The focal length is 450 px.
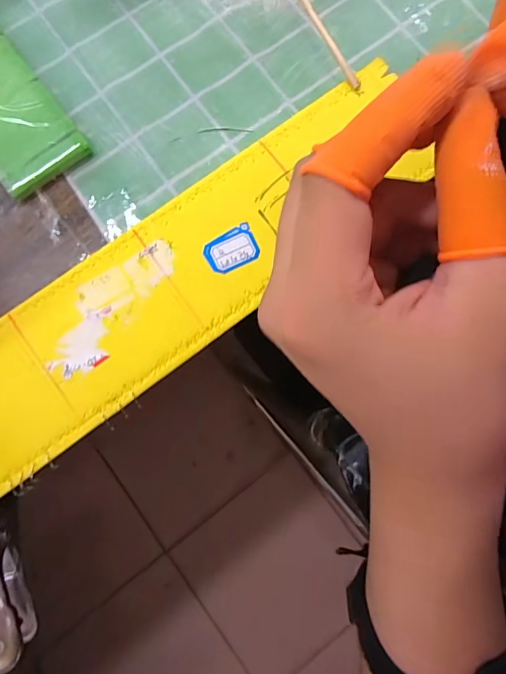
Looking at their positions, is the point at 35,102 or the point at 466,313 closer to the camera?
the point at 466,313

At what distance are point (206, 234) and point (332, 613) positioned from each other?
0.875 meters

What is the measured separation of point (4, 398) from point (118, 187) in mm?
138

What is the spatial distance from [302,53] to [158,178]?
128 millimetres

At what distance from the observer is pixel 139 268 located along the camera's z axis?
250 millimetres

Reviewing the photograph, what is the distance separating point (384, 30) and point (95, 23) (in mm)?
194

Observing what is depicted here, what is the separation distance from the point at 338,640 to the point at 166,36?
100.0 cm

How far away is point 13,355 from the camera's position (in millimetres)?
242

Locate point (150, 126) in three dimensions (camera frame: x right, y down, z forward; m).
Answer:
(-0.066, -0.136, 0.265)

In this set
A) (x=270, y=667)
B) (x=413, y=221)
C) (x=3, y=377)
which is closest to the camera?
(x=413, y=221)

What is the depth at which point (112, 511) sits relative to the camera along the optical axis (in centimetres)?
87.9

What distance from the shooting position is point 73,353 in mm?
245

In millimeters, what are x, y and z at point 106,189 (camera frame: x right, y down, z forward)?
(-92, -94, 262)

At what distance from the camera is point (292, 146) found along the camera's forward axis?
0.853ft

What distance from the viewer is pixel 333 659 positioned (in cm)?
91.5

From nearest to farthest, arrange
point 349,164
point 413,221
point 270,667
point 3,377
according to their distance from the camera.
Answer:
point 349,164 < point 413,221 < point 3,377 < point 270,667

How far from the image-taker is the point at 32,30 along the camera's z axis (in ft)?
0.864

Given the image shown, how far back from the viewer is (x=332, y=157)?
0.403ft

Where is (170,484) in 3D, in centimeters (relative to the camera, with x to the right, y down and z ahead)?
(-16.5, 27.8, 91.3)

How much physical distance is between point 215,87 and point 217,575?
0.881 m

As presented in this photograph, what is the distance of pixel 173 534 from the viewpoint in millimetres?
911

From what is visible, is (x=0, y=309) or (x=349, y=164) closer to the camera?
(x=349, y=164)
